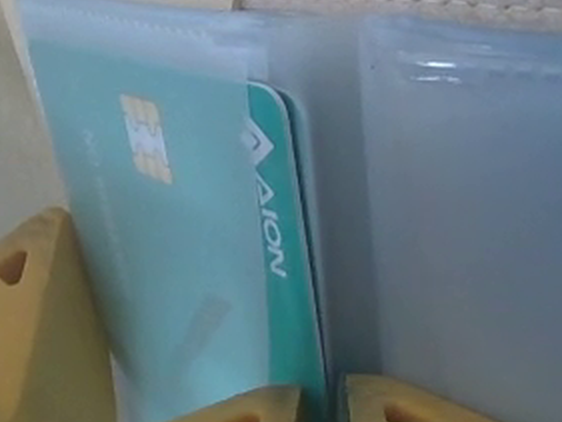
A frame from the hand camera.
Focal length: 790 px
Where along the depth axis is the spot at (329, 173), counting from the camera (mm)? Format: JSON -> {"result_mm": 84}
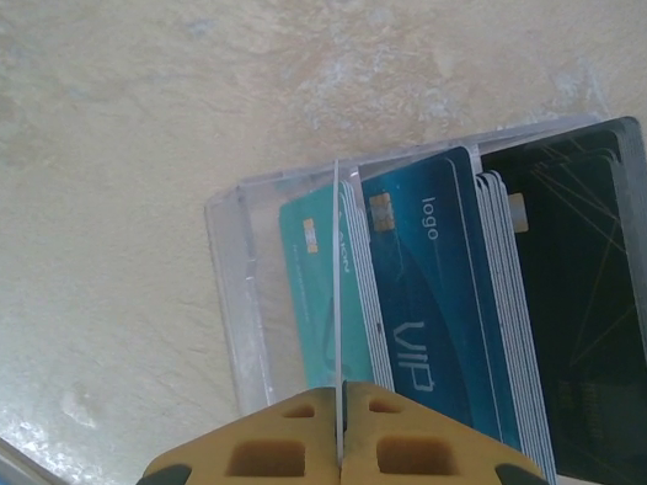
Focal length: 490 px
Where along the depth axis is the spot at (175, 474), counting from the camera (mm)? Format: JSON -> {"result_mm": 62}
